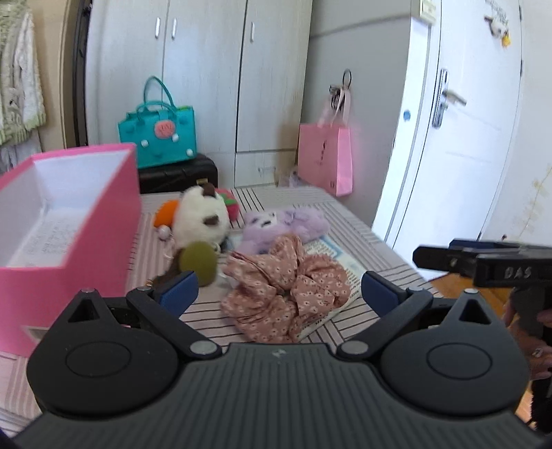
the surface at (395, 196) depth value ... 86 cm
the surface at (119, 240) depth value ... 24 cm
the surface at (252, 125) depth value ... 120 cm
